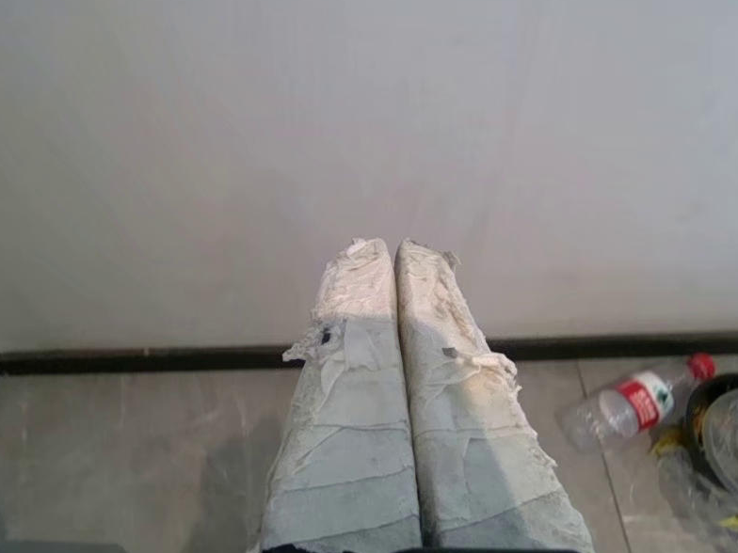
When the point at x=211, y=495 and the point at x=665, y=361 are compared by distance to the camera, the closer is the point at x=211, y=495.
A straight line from the plastic bottle seen at x=628, y=404 to the point at x=211, y=495 would be 51.6 centimetres long.
The point at x=578, y=345 sits deeper in the scene than the point at x=7, y=29, by 38.2 centimetres.
The distance between the camera and the plastic bottle seen at x=628, y=404 comes out to 74.2 centimetres.
The estimated depth of the point at x=697, y=349 from the camera is 84.7 centimetres.
The camera sees the point at x=267, y=366 at a depth of 82.7 centimetres.
From the lens, the point at x=703, y=311 is about 80.3 centimetres away.
